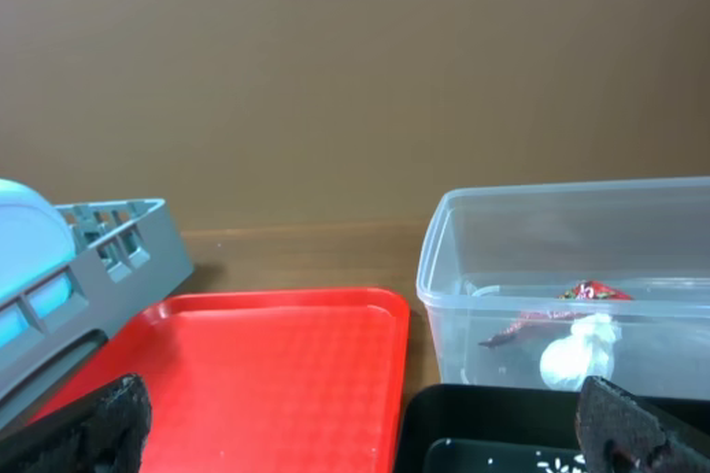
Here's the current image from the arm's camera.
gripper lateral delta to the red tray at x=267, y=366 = Left: 0.09m
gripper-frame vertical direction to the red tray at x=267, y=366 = Down
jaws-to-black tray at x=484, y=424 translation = Right: 0.08m, down: 0.16m, forward: 0.14m
